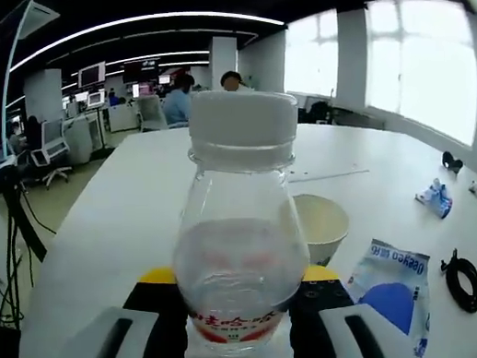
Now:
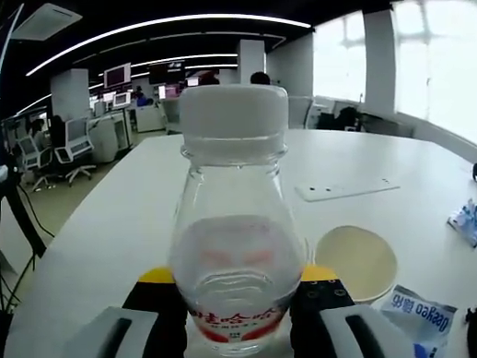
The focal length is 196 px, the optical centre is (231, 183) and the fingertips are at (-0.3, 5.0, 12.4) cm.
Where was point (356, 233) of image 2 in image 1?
[330, 205]
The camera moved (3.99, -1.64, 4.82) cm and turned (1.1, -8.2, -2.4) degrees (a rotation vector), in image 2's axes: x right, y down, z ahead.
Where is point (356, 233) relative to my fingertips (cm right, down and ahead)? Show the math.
Match in image 1: (330, 205)
Lens distortion: too large to triangulate
Estimated depth ≈ 13.3 cm
Right of the camera ≈ 10.3 cm
Down from the camera ≈ 4.1 cm
From the fingertips = (right, down, depth) − fingertips = (10.3, 4.1, 13.3) − (-0.3, 5.0, 12.4) = (10.6, -0.9, 0.9) cm
Between the fingers? no
